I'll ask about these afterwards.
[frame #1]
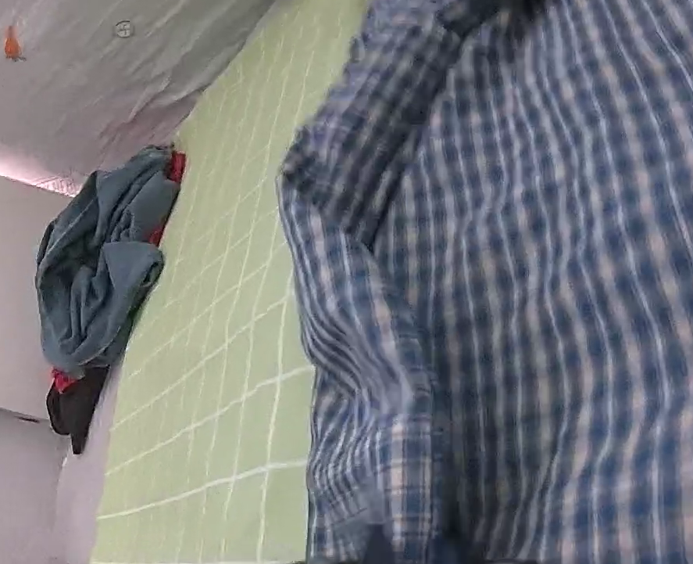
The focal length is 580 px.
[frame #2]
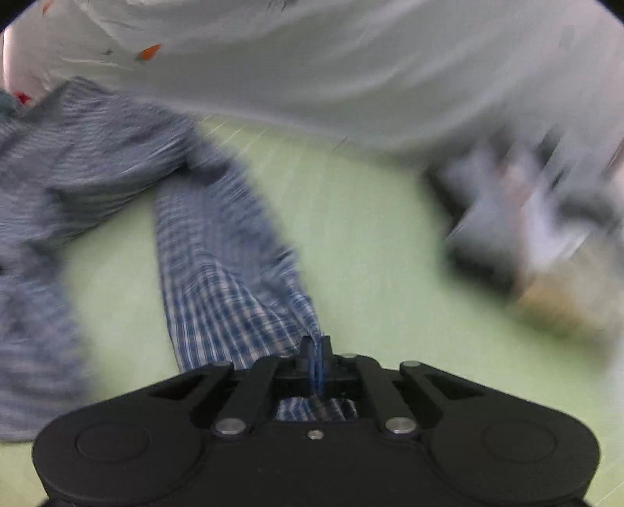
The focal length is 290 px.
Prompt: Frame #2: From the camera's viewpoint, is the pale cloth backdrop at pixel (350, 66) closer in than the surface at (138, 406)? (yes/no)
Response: no

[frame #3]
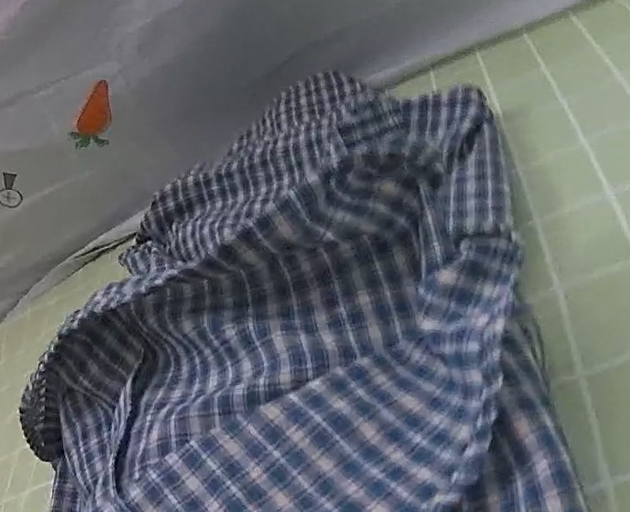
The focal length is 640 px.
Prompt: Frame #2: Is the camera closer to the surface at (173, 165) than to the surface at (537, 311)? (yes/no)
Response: no

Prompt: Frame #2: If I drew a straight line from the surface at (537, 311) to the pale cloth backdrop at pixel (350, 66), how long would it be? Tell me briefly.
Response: roughly 42.7 cm

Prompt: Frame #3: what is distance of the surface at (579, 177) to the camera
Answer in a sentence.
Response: It's roughly 31.3 cm from the lens.

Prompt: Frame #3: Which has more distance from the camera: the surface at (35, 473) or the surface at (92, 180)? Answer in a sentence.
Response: The surface at (92, 180) is the farther one.

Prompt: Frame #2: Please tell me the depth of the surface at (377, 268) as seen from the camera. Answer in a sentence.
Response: It's roughly 32.2 cm from the lens.

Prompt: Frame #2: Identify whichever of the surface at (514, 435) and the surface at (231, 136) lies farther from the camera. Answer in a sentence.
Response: My answer is the surface at (231, 136).

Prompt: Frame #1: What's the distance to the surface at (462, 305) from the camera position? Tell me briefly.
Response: About 19.9 cm from the camera.

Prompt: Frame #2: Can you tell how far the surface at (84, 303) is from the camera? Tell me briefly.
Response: Roughly 18.5 cm.

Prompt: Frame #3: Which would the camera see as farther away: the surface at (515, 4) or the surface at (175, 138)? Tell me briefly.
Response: the surface at (175, 138)

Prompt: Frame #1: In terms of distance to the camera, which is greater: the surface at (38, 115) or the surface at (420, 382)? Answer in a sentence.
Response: The surface at (38, 115) is the farther one.

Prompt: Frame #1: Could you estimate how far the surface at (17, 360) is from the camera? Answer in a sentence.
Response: That's 83.0 cm.

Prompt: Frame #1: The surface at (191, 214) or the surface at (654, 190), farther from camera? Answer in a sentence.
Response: I'd go with the surface at (191, 214).

